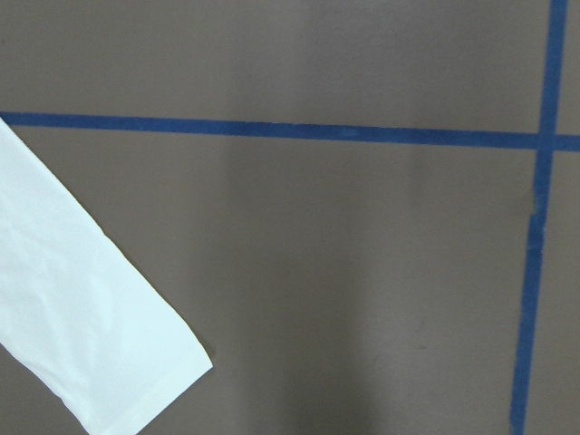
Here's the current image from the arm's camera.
Checking: how far is the spot at pixel 262,99 from the spot at pixel 41,181, in mm? Use a full sentence.
Answer: A straight line from the spot at pixel 262,99 to the spot at pixel 41,181 would be 177 mm long.
Distance from camera to the spot at pixel 518,101: does it exceed 100 mm?
Answer: yes
Camera-to-spot at pixel 257,402 range, in mm? Use a full sentence.
Answer: In camera coordinates, the spot at pixel 257,402 has a depth of 303 mm.
